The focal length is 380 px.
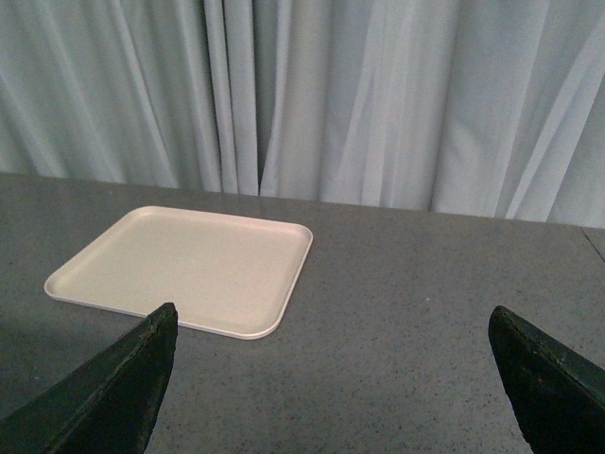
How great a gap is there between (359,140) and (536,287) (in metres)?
0.319

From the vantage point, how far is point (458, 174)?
58.4 centimetres

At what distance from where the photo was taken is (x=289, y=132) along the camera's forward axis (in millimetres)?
628

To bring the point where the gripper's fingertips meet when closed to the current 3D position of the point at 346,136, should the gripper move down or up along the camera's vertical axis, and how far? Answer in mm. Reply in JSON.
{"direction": "up", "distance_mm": 170}

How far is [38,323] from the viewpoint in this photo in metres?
0.431

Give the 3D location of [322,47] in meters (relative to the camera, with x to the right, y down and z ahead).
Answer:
(0.029, -0.267, 0.543)

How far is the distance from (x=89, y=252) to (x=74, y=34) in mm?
367

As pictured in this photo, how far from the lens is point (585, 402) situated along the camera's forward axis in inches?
2.71

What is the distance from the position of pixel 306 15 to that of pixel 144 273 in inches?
16.53

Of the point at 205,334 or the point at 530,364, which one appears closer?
the point at 530,364

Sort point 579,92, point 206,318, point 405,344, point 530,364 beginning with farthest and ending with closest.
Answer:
point 579,92 > point 206,318 > point 405,344 > point 530,364

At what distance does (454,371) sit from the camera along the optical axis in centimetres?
37.2

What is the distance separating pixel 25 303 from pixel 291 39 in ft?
1.623

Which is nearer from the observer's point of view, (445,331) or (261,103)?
(445,331)

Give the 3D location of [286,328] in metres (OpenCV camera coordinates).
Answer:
(-0.018, 0.109, 0.422)

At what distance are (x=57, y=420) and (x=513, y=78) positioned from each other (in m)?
0.572

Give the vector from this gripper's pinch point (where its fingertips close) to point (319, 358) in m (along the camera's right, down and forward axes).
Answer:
(0.010, 0.108, 0.286)

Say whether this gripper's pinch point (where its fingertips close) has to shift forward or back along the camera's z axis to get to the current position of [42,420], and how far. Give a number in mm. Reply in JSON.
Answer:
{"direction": "back", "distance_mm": 40}

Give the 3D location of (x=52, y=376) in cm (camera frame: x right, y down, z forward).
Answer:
(-24.9, 14.5, 37.1)

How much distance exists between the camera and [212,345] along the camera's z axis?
1.318 ft

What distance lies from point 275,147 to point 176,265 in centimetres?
25.5

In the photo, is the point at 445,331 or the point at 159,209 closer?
the point at 445,331

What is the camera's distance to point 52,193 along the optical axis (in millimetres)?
722

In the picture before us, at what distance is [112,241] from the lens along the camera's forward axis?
22.43 inches

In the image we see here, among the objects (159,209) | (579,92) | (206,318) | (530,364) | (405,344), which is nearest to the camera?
(530,364)

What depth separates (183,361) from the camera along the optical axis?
1.262 ft

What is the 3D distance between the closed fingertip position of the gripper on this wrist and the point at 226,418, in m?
0.283
